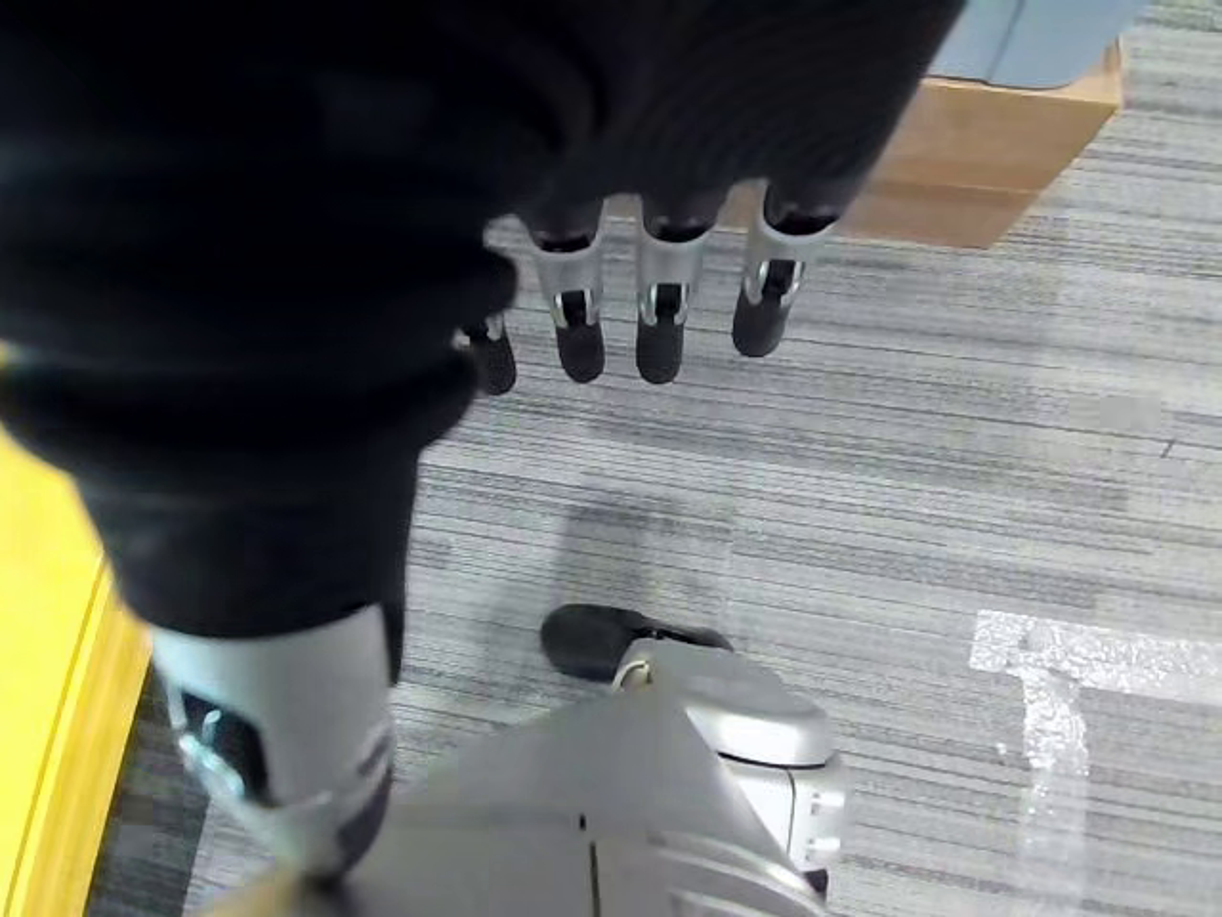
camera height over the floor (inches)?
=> 22.3 inches
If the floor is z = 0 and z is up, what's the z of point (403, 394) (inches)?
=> 20.3 inches
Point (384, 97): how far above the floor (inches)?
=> 20.8 inches
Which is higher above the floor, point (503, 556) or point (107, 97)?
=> Point (107, 97)
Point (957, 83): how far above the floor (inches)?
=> 7.4 inches
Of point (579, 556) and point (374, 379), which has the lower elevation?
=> Point (579, 556)
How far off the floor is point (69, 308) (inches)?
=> 20.9 inches
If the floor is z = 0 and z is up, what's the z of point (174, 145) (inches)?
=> 21.0 inches
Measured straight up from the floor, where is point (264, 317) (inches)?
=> 20.7 inches
